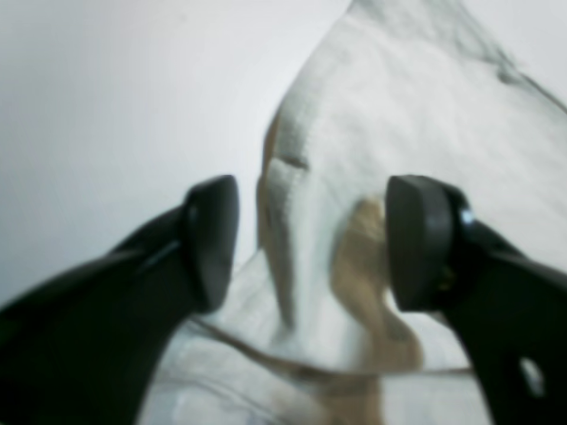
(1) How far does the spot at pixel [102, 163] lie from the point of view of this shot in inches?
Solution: About 4.8 inches
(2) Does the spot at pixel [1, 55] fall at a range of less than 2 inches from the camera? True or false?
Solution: False
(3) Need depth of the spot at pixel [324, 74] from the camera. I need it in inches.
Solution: About 5.2 inches
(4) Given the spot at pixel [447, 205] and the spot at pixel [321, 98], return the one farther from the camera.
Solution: The spot at pixel [321, 98]
